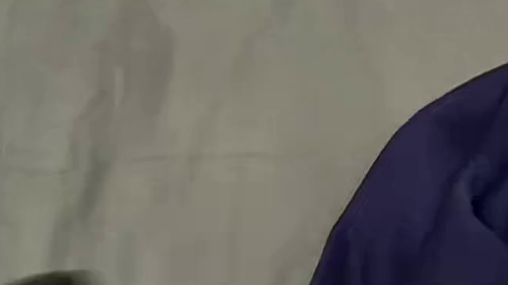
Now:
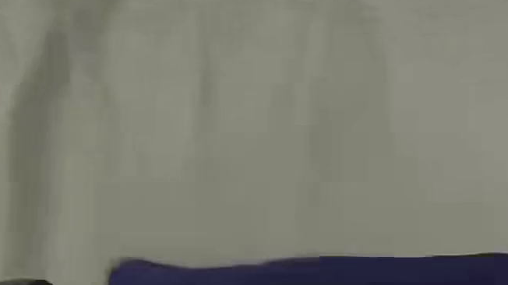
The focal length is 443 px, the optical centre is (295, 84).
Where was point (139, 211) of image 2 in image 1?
[36, 12]
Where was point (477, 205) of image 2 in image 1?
[256, 9]
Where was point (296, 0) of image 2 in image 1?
out of view
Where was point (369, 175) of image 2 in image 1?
out of view
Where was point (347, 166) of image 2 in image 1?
out of view
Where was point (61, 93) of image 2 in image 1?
out of view
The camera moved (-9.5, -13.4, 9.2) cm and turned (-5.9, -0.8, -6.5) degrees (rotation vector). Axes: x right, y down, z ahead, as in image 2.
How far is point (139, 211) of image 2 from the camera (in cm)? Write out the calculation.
In image 1: (36, 12)
Lens distortion: too large to triangulate
Estimated depth ≈ 14.9 cm
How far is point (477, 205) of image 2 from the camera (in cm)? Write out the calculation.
In image 1: (256, 9)
Lens distortion: too large to triangulate
Estimated depth ≈ 18.4 cm
